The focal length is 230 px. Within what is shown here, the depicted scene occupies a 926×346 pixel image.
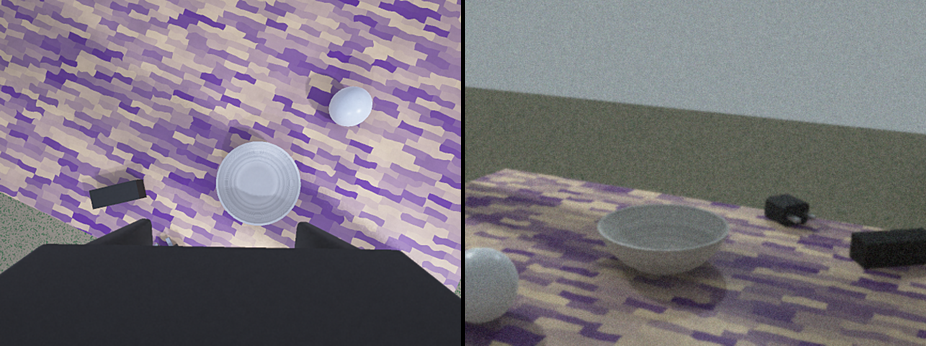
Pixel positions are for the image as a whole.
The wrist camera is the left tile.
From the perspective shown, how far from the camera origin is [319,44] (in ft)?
1.201

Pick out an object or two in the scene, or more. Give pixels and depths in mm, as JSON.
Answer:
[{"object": "bowl", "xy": [258, 183], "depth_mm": 367}, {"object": "ball", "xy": [350, 106], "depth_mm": 309}, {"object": "block", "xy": [117, 194], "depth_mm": 361}]

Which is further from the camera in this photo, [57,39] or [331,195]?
[57,39]

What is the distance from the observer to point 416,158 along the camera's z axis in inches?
13.90

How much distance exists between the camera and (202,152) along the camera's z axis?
378mm

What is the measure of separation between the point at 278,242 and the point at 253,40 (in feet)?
1.101

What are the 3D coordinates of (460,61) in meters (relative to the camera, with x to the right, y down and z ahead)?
(0.358, -0.174, 0.350)

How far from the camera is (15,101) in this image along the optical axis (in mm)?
404

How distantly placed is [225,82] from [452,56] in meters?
0.356

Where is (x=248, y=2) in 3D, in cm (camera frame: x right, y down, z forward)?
(2.9, -28.4, 37.5)

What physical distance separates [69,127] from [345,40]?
19.33 inches

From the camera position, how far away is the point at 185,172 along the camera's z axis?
1.246 ft

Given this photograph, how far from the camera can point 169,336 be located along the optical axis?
0.040 meters

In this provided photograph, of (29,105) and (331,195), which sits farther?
(29,105)

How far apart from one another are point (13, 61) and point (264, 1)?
1.494ft

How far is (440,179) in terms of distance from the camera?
0.350m

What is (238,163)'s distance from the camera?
0.361 m
